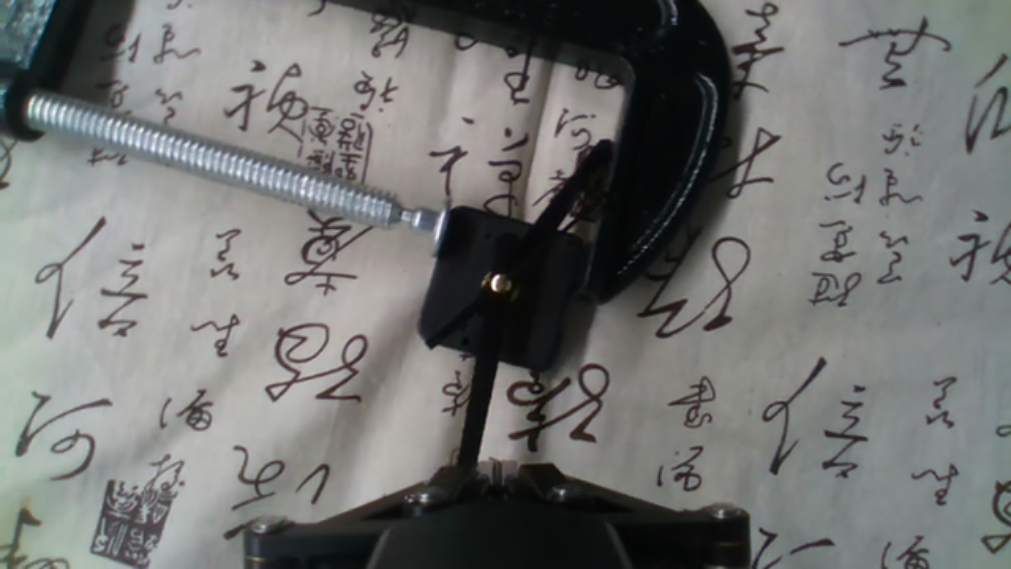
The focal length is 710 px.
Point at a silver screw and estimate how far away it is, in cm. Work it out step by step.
Pixel: (215, 160)
Edge pixels: (25, 105), (443, 229)
Span in the image = sqrt((443 - 25)^2 + (229 - 105)^2) = 436 px
True span ≈ 15.8 cm
Depth = focal length * true span / span in the image = 710 * 15.8 / 436 = 25.7 cm
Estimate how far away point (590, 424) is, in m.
0.28
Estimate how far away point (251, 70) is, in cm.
28.8
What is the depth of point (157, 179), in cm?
28.4
